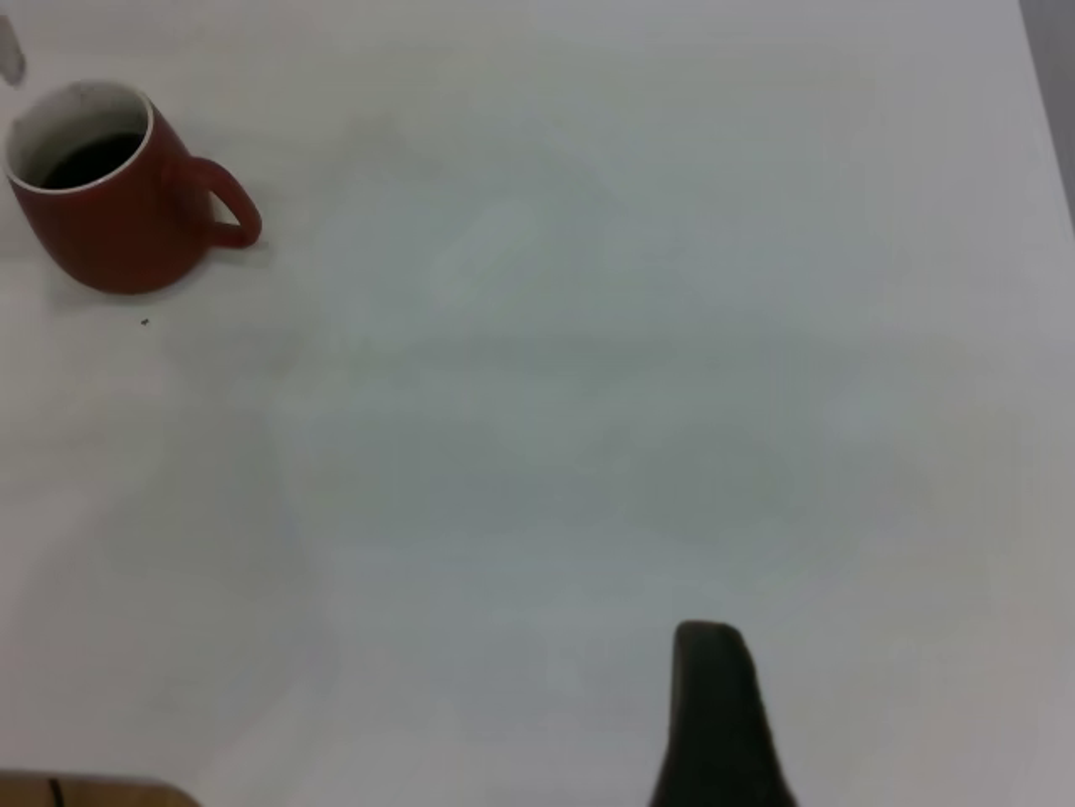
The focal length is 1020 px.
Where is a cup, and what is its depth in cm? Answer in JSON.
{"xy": [103, 194], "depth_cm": 51.1}
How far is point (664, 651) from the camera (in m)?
0.471
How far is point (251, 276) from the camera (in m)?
0.579
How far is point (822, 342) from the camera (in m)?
0.549
